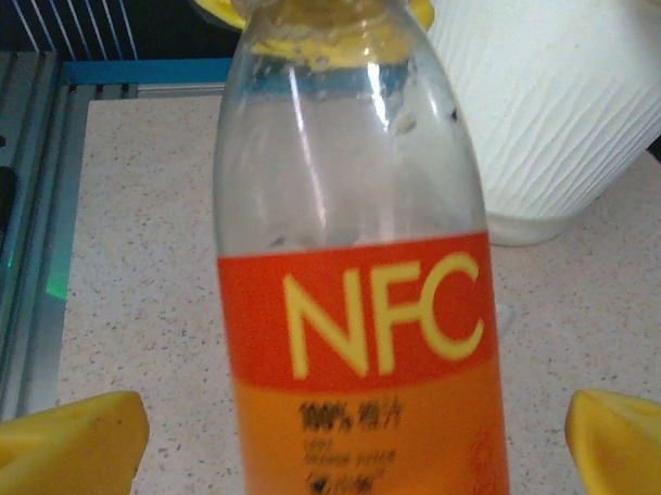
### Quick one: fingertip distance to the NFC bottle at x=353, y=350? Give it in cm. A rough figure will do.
I'd put it at 3 centimetres.

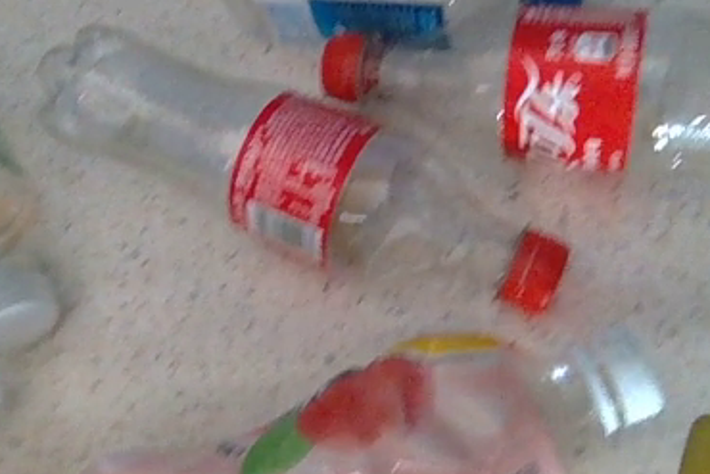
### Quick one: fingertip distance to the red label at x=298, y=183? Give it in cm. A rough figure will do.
I'd put it at 20 centimetres.

